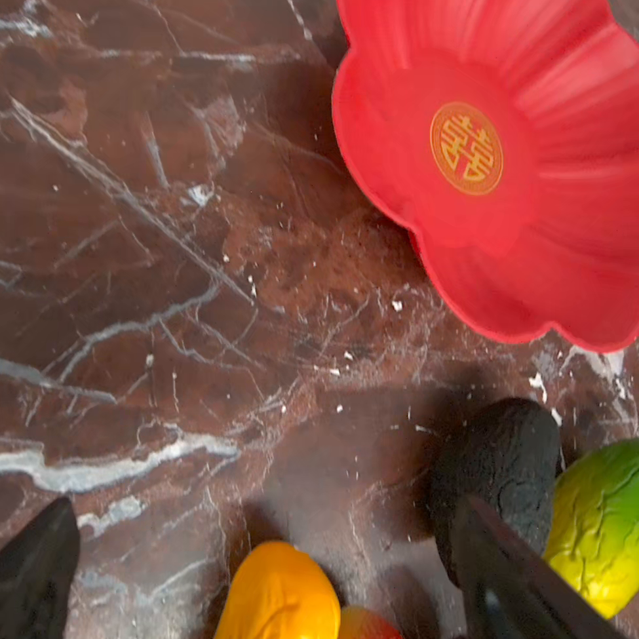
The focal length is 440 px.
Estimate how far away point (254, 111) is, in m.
0.24
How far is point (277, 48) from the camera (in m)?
0.26
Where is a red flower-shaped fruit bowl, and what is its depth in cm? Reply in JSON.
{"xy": [500, 105], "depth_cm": 30.7}
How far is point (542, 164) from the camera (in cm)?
30.9
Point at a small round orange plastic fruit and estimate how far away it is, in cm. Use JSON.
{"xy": [282, 610], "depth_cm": 16.3}
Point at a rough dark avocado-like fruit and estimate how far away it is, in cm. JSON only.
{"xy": [496, 460], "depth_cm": 20.4}
